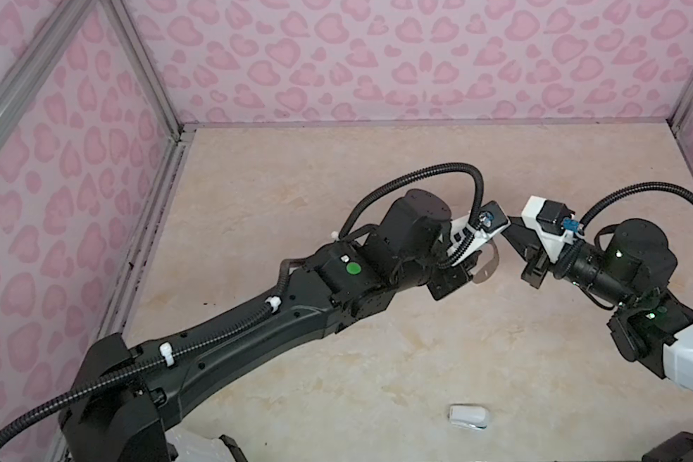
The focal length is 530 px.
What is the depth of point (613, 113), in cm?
125.2
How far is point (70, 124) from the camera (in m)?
0.902
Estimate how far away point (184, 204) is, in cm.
110.1
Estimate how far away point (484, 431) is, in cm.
81.0
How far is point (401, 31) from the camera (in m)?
1.078
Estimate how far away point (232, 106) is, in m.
1.221
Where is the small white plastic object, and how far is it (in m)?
(463, 415), 0.810 m
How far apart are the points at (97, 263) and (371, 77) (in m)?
0.653
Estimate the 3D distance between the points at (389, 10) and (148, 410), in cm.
83.0
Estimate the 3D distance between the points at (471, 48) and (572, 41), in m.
0.208
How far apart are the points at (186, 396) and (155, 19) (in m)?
0.838
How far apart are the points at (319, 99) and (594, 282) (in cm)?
76.1
